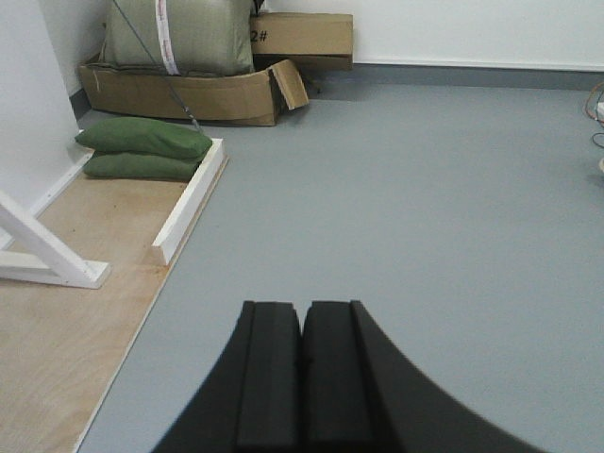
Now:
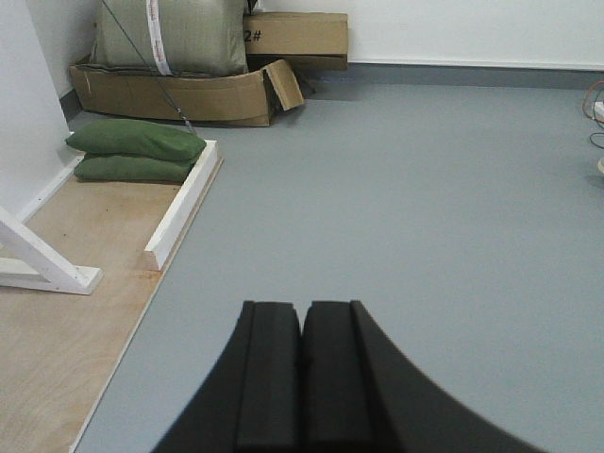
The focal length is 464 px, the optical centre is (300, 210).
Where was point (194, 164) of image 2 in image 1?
[201, 162]
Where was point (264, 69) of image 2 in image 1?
[270, 69]
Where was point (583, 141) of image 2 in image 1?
[585, 140]
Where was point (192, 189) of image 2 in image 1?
[199, 186]
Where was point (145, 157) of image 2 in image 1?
[153, 154]
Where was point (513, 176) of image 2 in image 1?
[516, 176]
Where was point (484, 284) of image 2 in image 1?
[486, 282]
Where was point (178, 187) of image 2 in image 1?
[185, 184]
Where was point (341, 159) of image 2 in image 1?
[345, 158]
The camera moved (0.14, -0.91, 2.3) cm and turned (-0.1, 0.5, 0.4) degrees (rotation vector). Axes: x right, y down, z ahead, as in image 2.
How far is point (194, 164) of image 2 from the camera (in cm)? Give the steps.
Match in image 1: (201, 162)
Lens distortion: small
Corrected for the turn = (201, 162) rotated by (0.1, -0.5, -0.4) degrees = (196, 162)
Disparity in x = 196 − 194 = 2 px, too small to triangulate
Estimated depth ≈ 172.3 cm
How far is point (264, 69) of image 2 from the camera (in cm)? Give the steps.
Match in image 1: (270, 69)
Lens distortion: small
Corrected for the turn = (270, 69) rotated by (0.1, -0.5, -0.4) degrees = (265, 68)
Disparity in x = 265 − 264 = 1 px, too small to triangulate
Estimated depth ≈ 201.0 cm
